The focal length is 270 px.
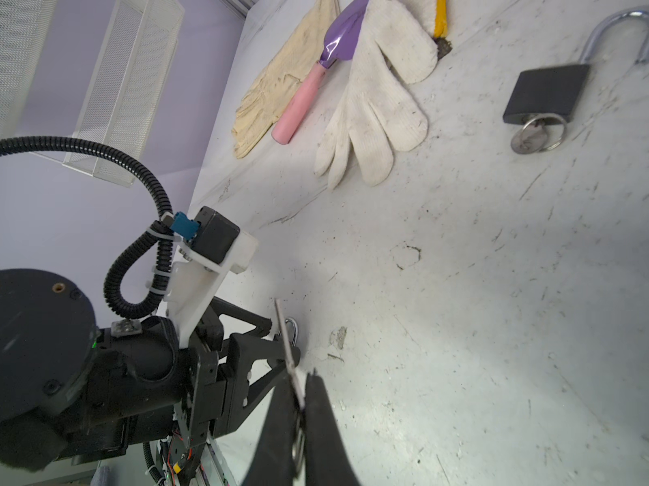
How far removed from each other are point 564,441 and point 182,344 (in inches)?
8.64

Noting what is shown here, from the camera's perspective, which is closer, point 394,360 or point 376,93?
point 394,360

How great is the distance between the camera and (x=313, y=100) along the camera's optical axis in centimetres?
34.8

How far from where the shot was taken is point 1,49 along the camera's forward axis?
0.33m

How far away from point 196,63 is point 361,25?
499 millimetres

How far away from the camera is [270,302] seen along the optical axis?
1.036 ft

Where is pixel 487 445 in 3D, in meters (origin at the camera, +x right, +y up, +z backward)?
(0.087, -0.103, -0.161)

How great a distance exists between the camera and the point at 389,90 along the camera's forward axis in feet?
0.83

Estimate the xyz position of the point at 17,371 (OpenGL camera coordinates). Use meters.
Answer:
(-0.121, -0.048, -0.097)

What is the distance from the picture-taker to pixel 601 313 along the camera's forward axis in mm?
145

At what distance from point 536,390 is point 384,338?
0.285 feet

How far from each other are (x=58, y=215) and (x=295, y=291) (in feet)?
1.74

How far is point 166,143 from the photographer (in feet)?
1.92

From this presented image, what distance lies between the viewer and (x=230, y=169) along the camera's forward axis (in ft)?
1.59

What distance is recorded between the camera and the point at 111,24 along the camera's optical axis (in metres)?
0.47

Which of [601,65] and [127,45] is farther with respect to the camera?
[127,45]

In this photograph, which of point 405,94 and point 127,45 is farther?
point 127,45
